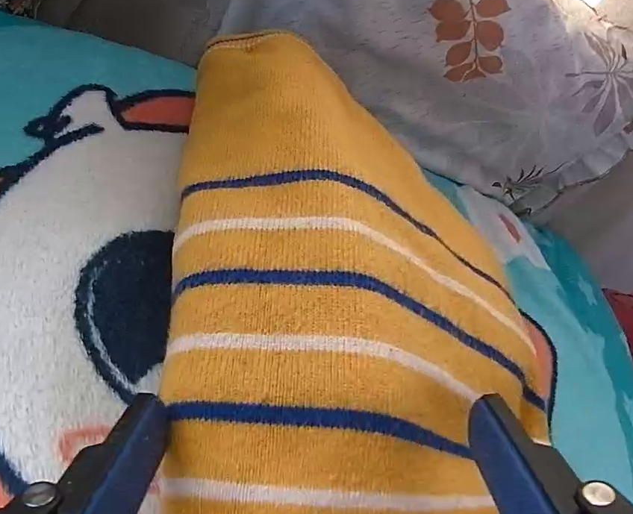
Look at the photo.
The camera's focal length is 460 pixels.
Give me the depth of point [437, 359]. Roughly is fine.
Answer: 0.15 metres
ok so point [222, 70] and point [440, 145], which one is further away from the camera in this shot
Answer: point [440, 145]
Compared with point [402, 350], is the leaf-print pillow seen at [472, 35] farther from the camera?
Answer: yes
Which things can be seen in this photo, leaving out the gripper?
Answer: Yellow striped knit fabric, cartoon blanket, leaf-print pillow
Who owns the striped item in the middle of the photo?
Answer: The photo can't show who owns it.
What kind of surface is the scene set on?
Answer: It is set on a soft blanket with a cartoon animal design on a teal background.
